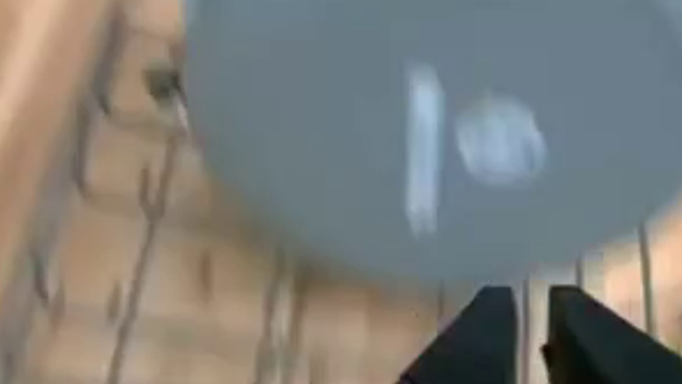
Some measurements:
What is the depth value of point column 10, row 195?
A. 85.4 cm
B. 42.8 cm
B
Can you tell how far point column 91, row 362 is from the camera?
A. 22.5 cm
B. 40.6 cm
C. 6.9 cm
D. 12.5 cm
B
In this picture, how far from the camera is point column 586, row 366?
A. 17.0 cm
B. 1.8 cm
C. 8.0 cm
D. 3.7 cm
C
